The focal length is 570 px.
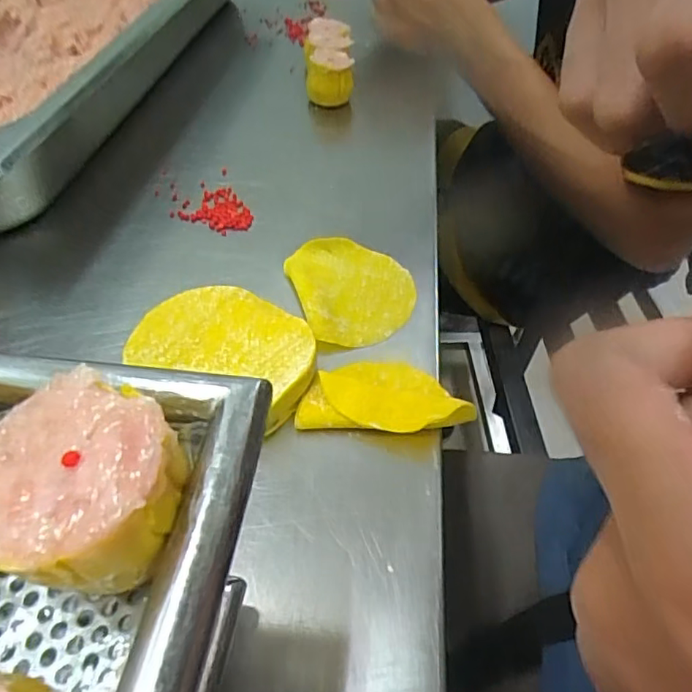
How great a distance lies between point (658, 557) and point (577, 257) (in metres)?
0.601

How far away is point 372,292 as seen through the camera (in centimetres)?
29.4

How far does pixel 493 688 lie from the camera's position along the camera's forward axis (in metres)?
0.432

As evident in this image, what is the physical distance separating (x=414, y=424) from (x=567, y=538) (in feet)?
0.826

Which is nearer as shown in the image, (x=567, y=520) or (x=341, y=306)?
(x=341, y=306)

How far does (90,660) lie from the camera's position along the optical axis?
11.0cm

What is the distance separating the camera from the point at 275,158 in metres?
0.617

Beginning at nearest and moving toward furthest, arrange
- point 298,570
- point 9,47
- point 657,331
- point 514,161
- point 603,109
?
point 657,331
point 603,109
point 298,570
point 9,47
point 514,161

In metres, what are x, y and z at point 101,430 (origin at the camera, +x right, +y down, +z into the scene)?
(-0.043, 0.015, 0.101)

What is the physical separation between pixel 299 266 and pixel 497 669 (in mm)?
349

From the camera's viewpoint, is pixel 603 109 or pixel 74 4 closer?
pixel 603 109

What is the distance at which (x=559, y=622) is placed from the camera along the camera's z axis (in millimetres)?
387

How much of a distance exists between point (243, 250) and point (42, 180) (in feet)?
0.361

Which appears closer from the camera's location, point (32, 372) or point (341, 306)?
point (32, 372)

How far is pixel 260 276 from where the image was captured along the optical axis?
0.308 metres

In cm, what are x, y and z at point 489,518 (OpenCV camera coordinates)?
(12.0, 14.4, 46.9)

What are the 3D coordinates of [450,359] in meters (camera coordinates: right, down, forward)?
(0.265, 0.033, 1.428)

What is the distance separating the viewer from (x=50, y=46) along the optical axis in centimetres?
41.1

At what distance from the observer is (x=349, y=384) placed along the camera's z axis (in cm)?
24.2

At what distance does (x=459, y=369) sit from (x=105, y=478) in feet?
4.551

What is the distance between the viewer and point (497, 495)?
0.480m

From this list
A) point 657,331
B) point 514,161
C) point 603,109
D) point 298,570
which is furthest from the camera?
point 514,161

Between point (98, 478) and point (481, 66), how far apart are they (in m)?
0.499
